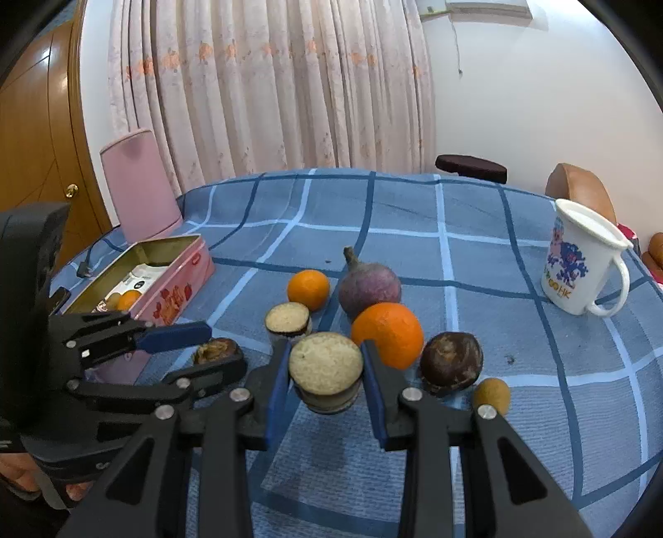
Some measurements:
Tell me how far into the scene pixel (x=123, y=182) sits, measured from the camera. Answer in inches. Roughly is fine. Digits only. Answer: 13
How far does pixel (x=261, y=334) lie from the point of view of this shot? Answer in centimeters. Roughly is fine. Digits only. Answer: 20
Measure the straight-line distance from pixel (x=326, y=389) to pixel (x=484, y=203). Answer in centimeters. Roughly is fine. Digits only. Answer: 34
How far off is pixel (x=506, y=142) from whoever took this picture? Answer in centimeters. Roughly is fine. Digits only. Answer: 156
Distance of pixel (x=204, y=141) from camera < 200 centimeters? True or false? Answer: True
